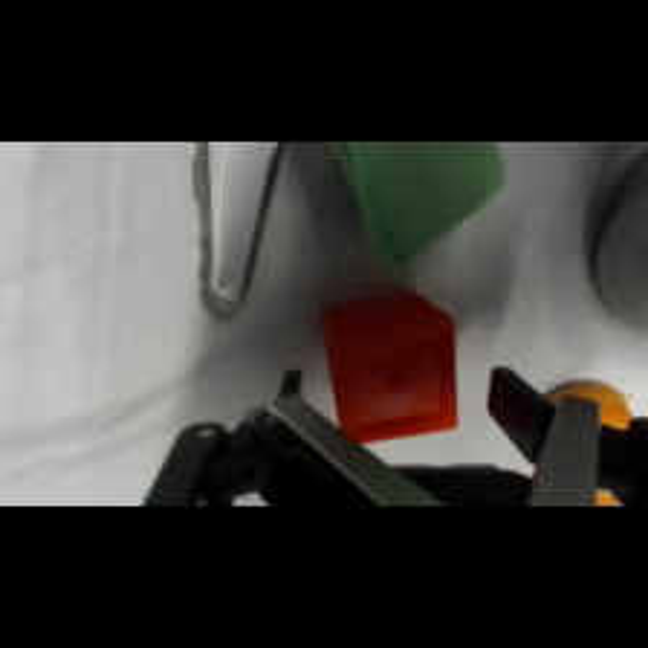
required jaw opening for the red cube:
5.5cm
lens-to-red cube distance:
15.6cm
